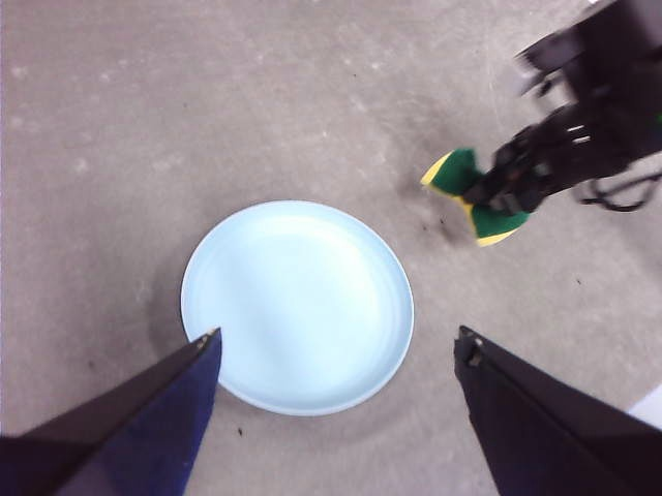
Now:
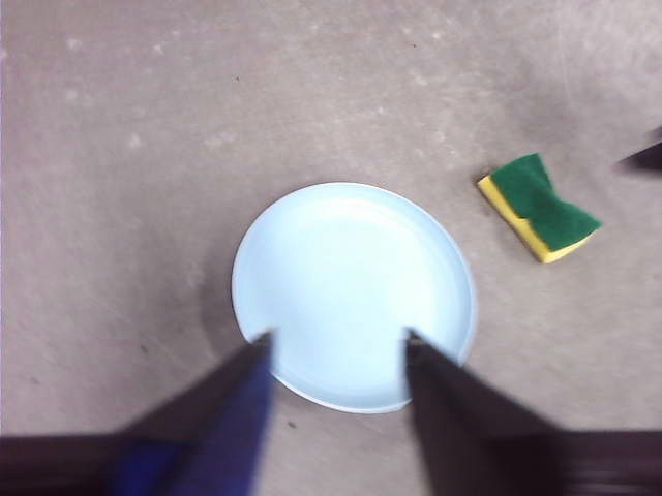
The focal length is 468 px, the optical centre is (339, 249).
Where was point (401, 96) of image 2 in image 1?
[343, 121]
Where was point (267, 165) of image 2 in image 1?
[215, 186]
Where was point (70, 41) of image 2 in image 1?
[16, 70]
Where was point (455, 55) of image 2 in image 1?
[393, 84]
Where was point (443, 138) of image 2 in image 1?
[383, 160]
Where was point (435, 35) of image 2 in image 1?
[374, 66]
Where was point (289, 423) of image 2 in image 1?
[238, 430]
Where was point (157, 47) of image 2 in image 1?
[104, 75]
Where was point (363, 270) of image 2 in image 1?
[309, 282]
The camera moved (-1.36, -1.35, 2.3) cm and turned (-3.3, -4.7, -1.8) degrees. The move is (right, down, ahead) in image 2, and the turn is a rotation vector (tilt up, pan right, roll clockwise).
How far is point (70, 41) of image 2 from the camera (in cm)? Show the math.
In image 1: (16, 70)
Lens distortion: small
Without the rotation = (16, 70) rotated by (3.3, 4.7, 1.8) degrees = (69, 39)
Parallax in y = 39 - 41 = -2 px, too small to triangulate
Depth by eye: about 48.8 cm
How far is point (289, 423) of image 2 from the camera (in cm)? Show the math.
In image 1: (238, 430)
Lens distortion: small
Without the rotation = (238, 430) rotated by (3.3, 4.7, 1.8) degrees = (274, 395)
Parallax in y = 395 - 423 = -28 px
Pixels from centre = 395 - 249 = 146 px
Depth = (focal length * move down - pixels from centre * move ahead) / parallax = (468 * (-1.35) - 146 * 2.3) / (-28) = (-631.8 - 335.8) / (-28) = -967.6 / (-28) = 34.6 cm
